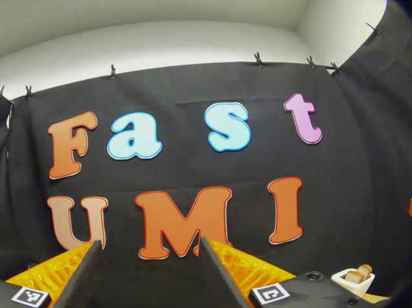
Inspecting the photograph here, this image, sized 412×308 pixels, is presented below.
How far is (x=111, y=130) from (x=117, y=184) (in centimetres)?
27.6

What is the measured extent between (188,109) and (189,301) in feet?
3.007

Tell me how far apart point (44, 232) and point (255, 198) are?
1.005 metres

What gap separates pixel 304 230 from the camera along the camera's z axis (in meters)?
0.812

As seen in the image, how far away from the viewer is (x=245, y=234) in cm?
74.1

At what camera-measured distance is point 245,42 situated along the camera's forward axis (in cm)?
210.5

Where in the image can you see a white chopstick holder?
(352, 281)

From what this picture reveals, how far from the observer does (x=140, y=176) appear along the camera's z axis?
758 mm

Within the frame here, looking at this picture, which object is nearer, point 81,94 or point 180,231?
point 180,231

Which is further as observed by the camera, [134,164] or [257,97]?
[257,97]

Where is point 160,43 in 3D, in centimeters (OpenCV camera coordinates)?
(-38.2, -127.4, 177.0)

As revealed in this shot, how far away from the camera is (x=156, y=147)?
2.640 ft

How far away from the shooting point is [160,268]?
2.089ft

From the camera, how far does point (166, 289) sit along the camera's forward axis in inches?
24.01

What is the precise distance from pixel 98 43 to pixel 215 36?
4.167 ft

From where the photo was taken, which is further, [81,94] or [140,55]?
[140,55]

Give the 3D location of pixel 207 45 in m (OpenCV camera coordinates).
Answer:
(0.102, -1.297, 1.922)

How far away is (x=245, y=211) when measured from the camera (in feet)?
2.531
